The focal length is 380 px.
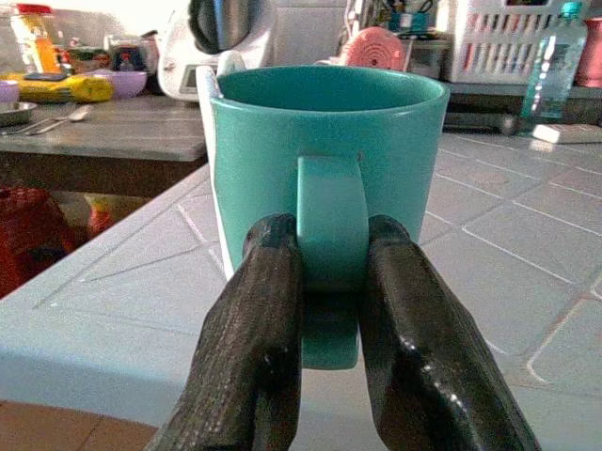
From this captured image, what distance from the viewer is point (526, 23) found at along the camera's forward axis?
2.380 ft

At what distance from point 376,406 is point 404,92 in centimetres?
13.0

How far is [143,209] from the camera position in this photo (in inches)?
14.94

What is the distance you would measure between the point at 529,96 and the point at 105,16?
1241mm

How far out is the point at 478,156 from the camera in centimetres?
58.5

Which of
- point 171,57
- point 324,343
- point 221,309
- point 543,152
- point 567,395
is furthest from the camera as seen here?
point 171,57

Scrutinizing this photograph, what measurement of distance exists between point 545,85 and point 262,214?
815mm

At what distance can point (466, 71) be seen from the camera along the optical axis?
0.780 meters

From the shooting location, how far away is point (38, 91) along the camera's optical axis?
940 millimetres

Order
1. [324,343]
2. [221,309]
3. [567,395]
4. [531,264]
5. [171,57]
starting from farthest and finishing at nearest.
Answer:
[171,57] → [531,264] → [567,395] → [324,343] → [221,309]

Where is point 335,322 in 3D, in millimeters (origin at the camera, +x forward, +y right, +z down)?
(86, 8, 24)

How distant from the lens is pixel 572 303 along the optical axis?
250 millimetres

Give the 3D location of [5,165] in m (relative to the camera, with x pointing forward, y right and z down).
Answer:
(0.690, -0.545, -0.097)

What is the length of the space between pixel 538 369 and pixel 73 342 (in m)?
0.250

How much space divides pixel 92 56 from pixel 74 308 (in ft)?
3.749

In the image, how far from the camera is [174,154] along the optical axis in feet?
1.960

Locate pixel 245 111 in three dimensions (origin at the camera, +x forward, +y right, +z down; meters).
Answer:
(0.098, -0.015, -0.028)

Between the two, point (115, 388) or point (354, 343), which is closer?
point (354, 343)

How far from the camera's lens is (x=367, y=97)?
174 mm

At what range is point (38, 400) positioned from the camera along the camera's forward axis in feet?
0.688

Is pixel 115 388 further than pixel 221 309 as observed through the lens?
Yes

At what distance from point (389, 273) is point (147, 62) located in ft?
4.358

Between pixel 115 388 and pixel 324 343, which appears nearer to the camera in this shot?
pixel 324 343
